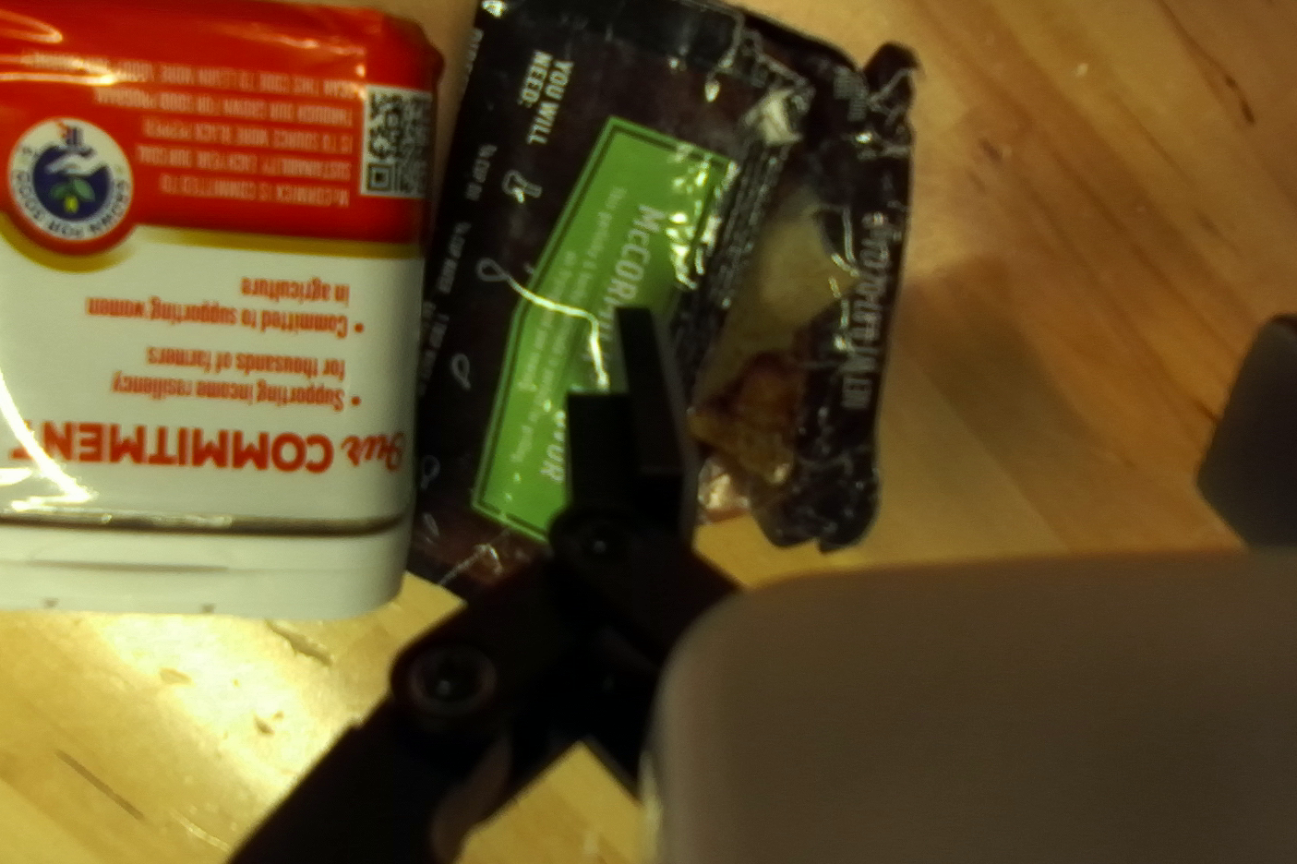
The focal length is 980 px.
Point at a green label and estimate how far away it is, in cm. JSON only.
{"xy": [639, 213], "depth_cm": 15.1}
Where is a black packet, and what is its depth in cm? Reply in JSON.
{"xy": [682, 148], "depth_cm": 14.9}
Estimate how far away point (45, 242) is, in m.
0.121
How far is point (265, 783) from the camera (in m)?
0.185
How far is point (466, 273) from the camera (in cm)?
15.6
